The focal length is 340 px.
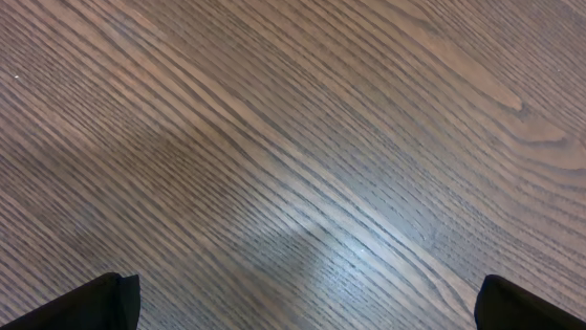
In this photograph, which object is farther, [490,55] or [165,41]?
[490,55]

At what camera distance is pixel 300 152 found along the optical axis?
193 millimetres

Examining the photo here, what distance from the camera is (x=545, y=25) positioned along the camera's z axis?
24.0 centimetres

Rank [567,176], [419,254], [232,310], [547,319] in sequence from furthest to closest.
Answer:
[567,176], [419,254], [232,310], [547,319]

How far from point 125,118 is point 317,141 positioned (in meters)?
0.104

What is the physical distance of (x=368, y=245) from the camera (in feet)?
0.622

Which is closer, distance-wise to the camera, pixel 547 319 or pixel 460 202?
pixel 547 319

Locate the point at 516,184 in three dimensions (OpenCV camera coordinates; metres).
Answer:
(0.141, 0.013, 0.213)

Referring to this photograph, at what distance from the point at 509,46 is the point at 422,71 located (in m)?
0.071

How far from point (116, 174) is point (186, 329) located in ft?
0.282

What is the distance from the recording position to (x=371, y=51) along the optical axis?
0.212 metres

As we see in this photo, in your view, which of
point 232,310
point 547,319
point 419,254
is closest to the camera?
point 547,319

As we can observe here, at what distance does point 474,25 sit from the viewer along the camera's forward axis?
229mm

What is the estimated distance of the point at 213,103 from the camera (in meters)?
0.189

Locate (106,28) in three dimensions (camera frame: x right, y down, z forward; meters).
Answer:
(-0.102, -0.075, 0.187)

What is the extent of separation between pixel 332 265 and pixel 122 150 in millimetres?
127

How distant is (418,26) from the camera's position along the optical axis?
222 mm

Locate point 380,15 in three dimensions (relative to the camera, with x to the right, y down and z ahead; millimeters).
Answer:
(56, -95, 218)

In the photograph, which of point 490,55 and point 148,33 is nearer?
point 148,33

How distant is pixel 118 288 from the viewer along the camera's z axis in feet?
0.283

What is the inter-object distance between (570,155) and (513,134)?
4.5 centimetres

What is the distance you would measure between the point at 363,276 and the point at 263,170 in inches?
3.15

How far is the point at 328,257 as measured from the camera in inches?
7.27
